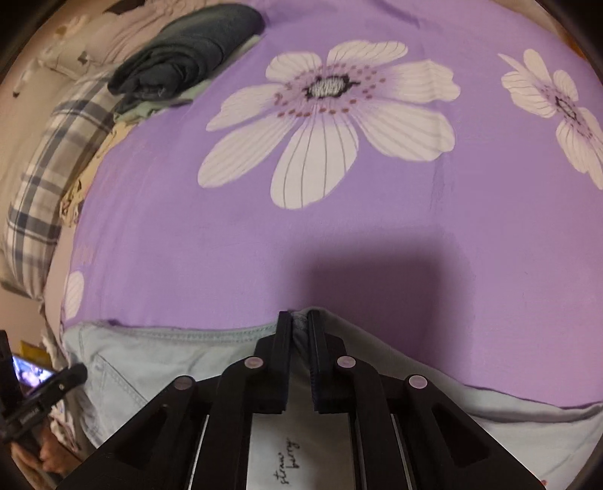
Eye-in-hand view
The picture puts point 243,294 at a depth of 13.5 cm.
The depth at point 307,141 is 15.6 cm.
Seen from the camera, point 345,173 lies at a depth of 13.9 cm.
When point 316,392 and point 398,170 are compared by camera distance, the farther is point 398,170.
